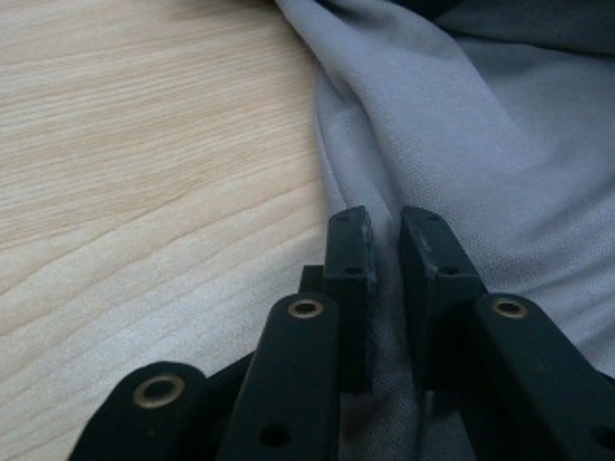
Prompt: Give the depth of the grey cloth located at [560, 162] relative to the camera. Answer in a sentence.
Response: I'd estimate 12.3 centimeters.

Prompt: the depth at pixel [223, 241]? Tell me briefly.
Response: Around 12.4 centimeters.

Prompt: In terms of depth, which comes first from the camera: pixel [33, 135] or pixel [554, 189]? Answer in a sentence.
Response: Pixel [554, 189] is the nearer one.

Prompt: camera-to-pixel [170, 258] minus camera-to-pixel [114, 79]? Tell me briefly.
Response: Close to -4.1 centimeters.

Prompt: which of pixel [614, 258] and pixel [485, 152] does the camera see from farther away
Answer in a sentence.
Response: Pixel [485, 152] is more distant.

